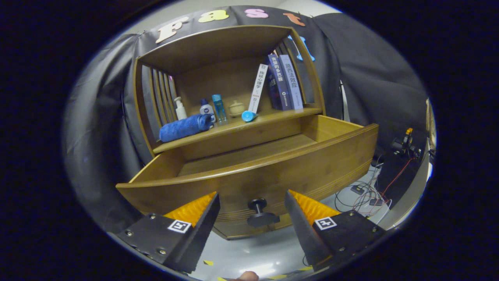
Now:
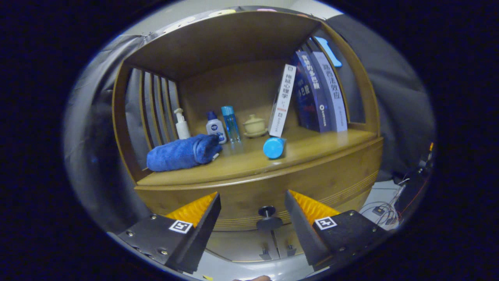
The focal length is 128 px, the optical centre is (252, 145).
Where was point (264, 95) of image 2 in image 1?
[244, 86]
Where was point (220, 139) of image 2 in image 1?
[211, 118]
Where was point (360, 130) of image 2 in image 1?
[311, 108]
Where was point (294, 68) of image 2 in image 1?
[266, 66]
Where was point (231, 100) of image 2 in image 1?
[219, 89]
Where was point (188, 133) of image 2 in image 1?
[185, 116]
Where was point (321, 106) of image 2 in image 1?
[283, 92]
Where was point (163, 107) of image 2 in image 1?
[166, 96]
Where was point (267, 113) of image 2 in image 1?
[246, 99]
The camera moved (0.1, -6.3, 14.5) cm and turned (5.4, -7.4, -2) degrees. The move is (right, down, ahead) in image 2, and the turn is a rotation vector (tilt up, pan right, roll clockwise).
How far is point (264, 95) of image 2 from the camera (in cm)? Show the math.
Same point in image 1: (244, 86)
Lens distortion: too large to triangulate
Depth ≈ 47.7 cm
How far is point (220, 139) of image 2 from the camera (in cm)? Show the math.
Same point in image 1: (211, 118)
Lens distortion: too large to triangulate
Depth ≈ 43.9 cm
